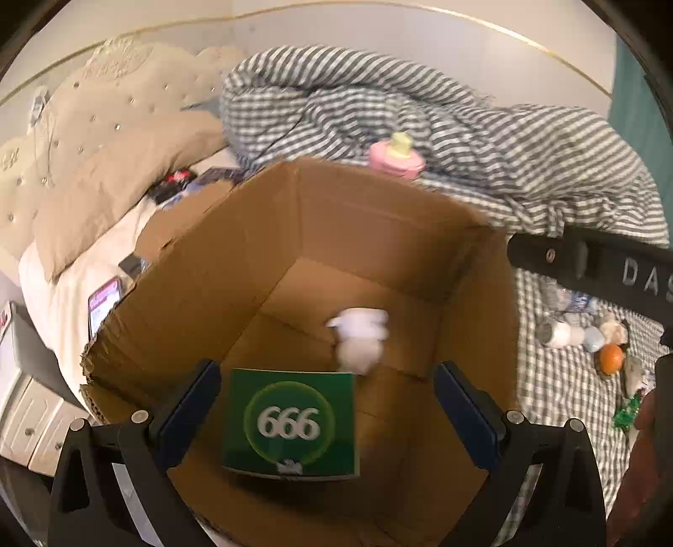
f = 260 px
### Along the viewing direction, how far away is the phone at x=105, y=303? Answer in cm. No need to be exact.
~27 centimeters

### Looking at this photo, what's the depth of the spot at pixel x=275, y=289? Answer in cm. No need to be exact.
~31 centimeters

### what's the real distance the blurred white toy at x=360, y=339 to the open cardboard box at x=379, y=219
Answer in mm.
~121 millimeters

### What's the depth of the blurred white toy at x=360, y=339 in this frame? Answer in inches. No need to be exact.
~9 inches

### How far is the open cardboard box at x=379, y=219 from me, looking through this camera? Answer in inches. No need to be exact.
~10 inches

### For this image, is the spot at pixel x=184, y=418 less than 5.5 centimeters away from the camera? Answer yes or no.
No

